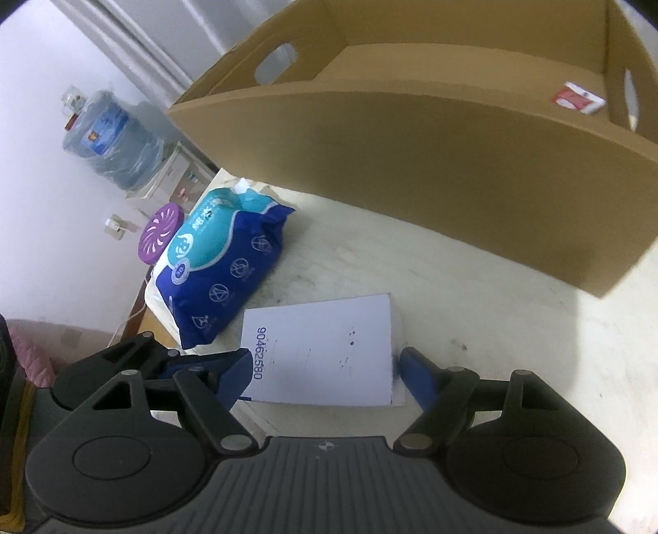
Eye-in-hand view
1. the depth at the surface at x=310, y=475? Measure in centimetres.
4.6
2. Compute the depth of the surface at x=146, y=110 in camera coordinates. Measure in centimetres.
84.5
3. Distance, the surface at x=146, y=110 to the surface at x=270, y=420? Measure in centimetres.
113.1
